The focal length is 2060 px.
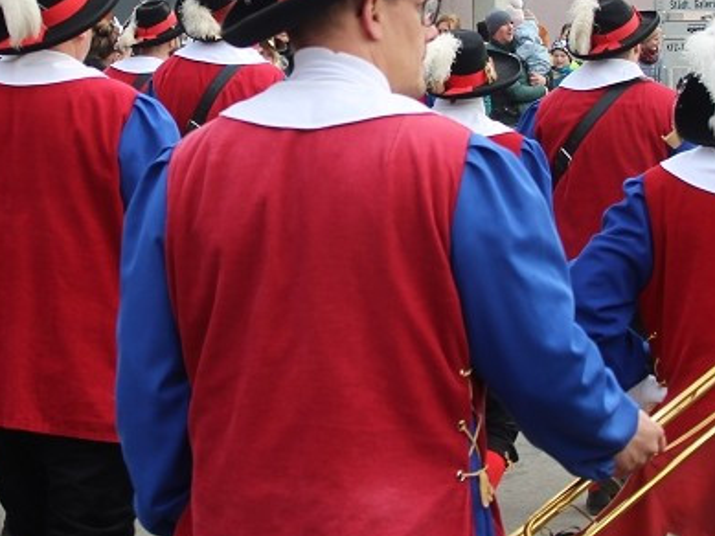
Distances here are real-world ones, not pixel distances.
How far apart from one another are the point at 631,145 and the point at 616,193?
0.20 m

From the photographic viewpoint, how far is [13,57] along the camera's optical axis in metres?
4.99

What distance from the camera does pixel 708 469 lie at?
4.06 m

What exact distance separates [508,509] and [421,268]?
5.15 metres

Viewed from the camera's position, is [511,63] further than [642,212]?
Yes

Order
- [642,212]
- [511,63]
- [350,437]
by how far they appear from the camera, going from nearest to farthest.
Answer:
[350,437] → [642,212] → [511,63]

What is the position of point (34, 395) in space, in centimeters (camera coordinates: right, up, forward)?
(-75, -30, 481)

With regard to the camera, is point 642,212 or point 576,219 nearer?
point 642,212

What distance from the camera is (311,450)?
3248mm

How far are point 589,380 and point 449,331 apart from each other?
0.24m

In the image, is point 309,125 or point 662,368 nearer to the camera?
point 309,125

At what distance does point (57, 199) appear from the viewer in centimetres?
486

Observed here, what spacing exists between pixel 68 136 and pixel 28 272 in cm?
34

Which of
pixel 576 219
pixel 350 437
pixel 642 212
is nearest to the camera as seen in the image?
pixel 350 437

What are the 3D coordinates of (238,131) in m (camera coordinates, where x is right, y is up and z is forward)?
(-0.19, 0.22, 3.34)

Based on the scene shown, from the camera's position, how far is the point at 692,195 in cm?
446

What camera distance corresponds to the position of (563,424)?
131 inches

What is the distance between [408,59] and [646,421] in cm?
72

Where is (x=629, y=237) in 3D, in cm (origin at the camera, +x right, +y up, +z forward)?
(59, 7, 449)

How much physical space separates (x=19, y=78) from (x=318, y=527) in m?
2.04

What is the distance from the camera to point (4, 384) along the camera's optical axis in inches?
190

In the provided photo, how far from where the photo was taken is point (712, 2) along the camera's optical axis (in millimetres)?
16982

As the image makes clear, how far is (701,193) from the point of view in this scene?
4449mm
